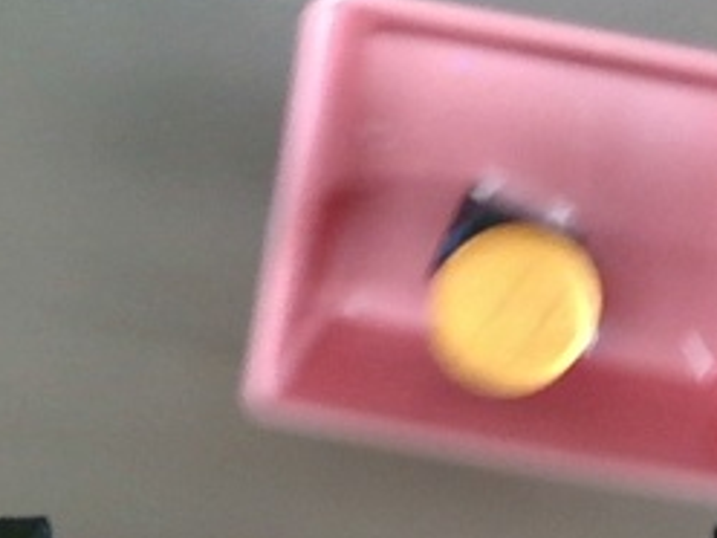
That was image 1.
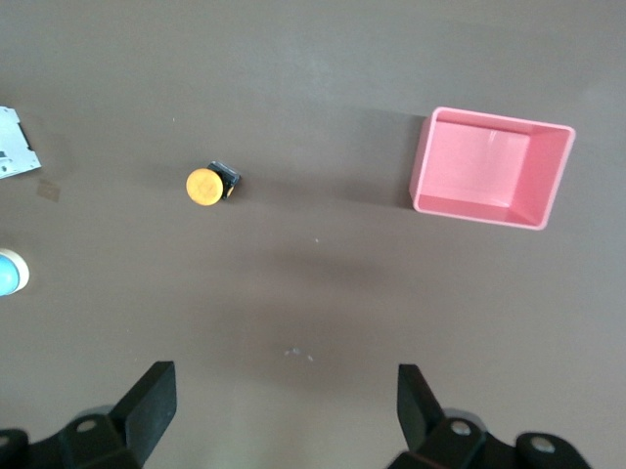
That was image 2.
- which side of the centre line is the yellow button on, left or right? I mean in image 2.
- left
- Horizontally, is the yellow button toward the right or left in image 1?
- right
